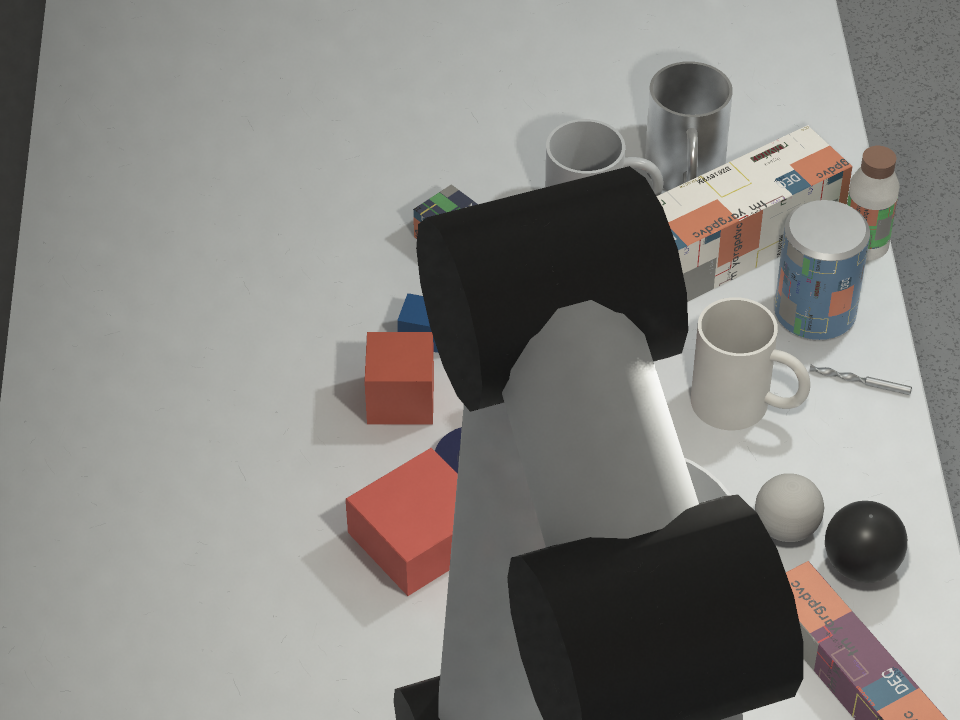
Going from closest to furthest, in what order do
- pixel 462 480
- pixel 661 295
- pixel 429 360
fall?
pixel 661 295
pixel 462 480
pixel 429 360

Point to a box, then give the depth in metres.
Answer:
(749, 206), 2.145 metres

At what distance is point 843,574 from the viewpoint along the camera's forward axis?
6.367 ft

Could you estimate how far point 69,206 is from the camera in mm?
2258

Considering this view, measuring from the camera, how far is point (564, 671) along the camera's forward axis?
1128mm

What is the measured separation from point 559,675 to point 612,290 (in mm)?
203

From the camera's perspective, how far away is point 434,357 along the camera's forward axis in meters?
2.129

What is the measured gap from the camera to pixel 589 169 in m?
2.243

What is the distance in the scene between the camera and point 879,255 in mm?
2206

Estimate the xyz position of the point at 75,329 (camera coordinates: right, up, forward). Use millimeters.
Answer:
(-363, 27, 2153)

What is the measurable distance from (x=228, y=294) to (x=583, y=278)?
1.008 metres

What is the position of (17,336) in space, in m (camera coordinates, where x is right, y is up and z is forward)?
(-0.414, 0.021, 2.148)

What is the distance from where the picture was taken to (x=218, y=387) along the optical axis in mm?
2106

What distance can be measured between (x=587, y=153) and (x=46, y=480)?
1.919 feet

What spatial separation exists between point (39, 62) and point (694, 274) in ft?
2.338

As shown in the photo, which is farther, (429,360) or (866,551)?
(429,360)

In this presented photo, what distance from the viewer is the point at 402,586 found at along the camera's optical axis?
1.953 meters

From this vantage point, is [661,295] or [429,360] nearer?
[661,295]
